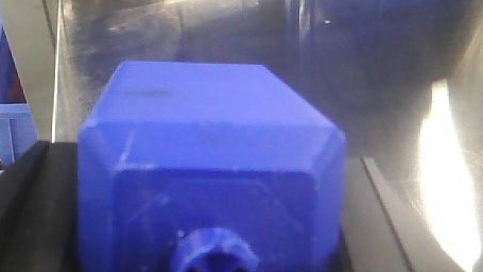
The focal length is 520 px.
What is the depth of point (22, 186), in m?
0.091
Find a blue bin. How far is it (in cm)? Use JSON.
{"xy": [210, 180], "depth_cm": 7.4}
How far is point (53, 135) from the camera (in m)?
0.395
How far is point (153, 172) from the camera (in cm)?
7.3
